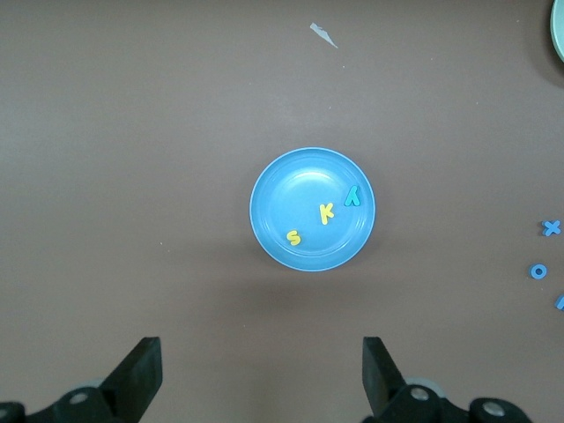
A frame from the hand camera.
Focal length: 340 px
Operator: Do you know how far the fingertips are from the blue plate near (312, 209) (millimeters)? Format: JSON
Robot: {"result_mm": 402}
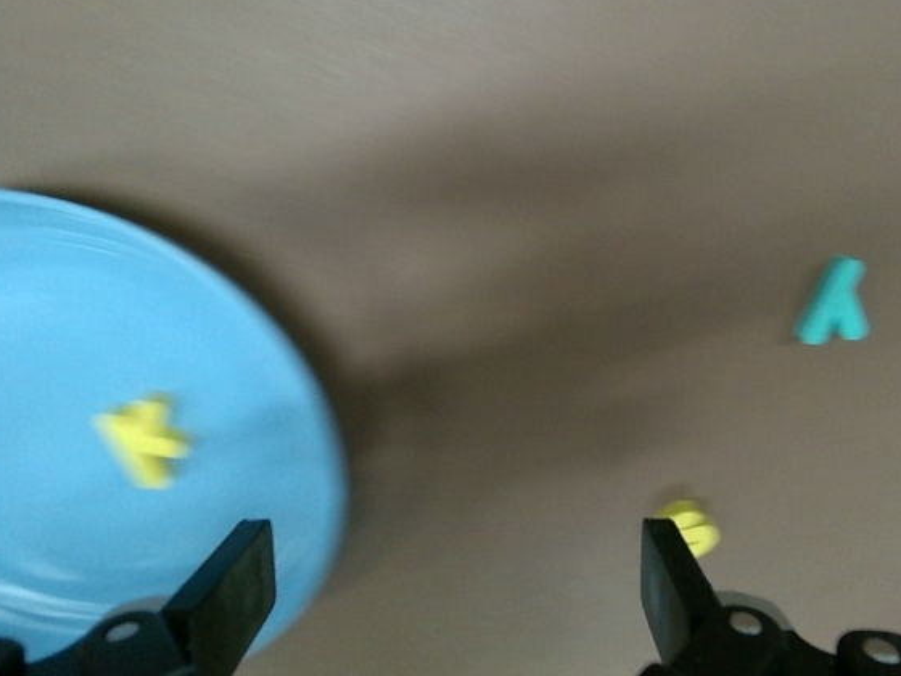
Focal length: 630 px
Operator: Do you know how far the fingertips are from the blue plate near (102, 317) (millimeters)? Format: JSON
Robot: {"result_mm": 147}
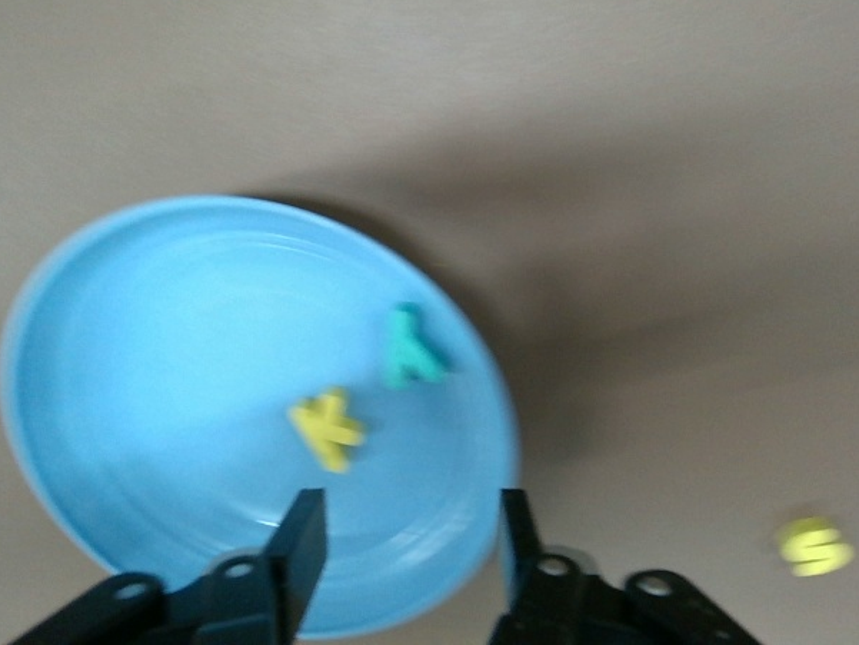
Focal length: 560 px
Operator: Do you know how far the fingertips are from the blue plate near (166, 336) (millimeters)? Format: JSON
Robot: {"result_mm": 126}
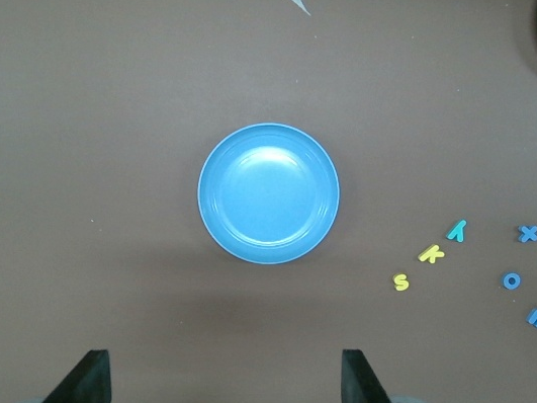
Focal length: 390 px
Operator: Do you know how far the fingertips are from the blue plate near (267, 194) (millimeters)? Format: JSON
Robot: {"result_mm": 411}
